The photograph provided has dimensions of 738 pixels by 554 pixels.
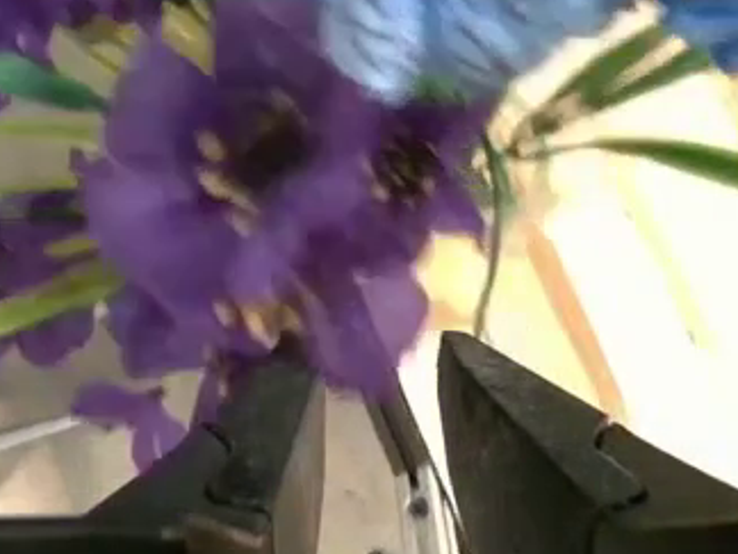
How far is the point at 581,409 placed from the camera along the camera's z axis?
7.9 cm

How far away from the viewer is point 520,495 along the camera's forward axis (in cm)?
7.5

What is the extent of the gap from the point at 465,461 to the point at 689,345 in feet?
0.898

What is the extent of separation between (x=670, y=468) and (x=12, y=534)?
5.5 cm

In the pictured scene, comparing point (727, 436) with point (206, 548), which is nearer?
point (206, 548)

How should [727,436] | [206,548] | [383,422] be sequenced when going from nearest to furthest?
[206,548]
[727,436]
[383,422]

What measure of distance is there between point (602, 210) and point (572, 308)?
0.047m

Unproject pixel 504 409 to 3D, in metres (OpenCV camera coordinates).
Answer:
(0.014, 0.014, 0.080)

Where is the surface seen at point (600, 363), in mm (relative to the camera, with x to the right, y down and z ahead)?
(104, 39, 344)

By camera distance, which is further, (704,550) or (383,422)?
(383,422)

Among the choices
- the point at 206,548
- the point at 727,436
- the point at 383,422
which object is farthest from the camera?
the point at 383,422

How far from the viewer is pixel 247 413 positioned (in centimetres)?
7.8

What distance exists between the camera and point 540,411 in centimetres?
8.0

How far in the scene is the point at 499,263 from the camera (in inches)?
13.85

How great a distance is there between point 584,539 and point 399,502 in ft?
1.021

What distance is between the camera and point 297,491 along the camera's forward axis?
74 millimetres

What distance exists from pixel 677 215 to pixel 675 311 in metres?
0.042

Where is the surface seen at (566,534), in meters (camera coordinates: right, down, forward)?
(0.017, 0.022, 0.066)

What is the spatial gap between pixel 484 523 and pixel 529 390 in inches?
0.63

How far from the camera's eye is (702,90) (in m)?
0.324

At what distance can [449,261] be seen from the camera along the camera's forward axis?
0.360m

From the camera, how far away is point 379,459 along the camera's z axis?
1.211 ft
